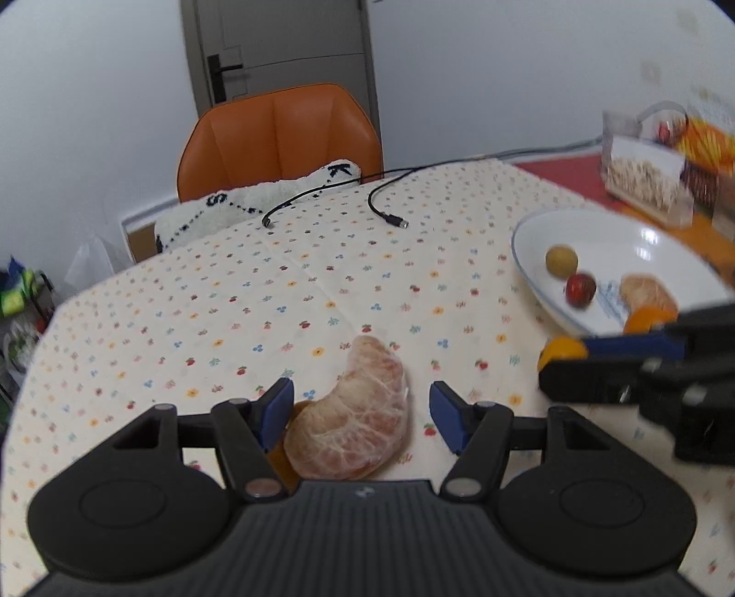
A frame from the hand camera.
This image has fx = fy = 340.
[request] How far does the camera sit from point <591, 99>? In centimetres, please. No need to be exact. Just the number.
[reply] 64
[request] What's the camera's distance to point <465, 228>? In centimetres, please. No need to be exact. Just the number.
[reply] 33
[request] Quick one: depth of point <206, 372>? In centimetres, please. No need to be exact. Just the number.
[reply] 21
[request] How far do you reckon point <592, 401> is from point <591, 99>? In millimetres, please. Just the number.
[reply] 956
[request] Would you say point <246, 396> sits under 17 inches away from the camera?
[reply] yes
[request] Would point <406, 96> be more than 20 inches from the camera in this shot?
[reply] yes
